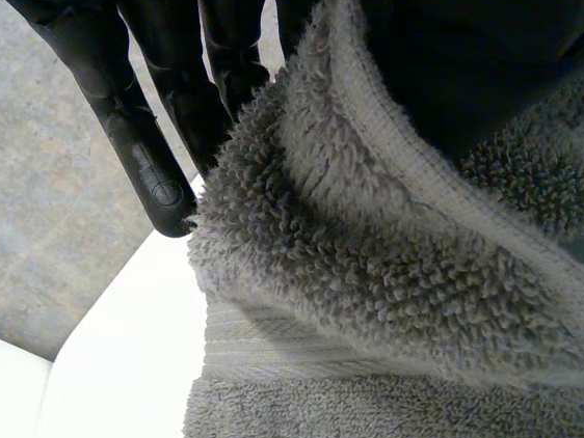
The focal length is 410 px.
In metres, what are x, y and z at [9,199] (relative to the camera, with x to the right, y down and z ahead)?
(-0.418, -0.028, 0.598)

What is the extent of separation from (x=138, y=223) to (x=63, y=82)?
0.238 metres

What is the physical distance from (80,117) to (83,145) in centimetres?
4.2

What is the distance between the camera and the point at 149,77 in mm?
628

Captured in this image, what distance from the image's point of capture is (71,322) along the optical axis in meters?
0.670

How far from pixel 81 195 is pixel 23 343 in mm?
258

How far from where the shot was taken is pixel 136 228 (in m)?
0.678

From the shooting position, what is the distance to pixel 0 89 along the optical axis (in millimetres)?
565

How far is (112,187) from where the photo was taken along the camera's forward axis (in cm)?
65.0

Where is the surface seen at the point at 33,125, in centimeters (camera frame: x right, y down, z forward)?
(-37.6, -13.7, 58.9)

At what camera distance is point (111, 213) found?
0.658 m

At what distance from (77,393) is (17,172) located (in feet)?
1.108

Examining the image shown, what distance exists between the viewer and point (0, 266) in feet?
2.008

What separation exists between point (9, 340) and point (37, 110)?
1.195 ft

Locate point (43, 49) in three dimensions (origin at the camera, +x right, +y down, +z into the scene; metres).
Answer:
(-0.352, -0.240, 0.573)

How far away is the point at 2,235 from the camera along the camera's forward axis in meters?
0.604

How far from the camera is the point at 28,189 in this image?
23.81 inches
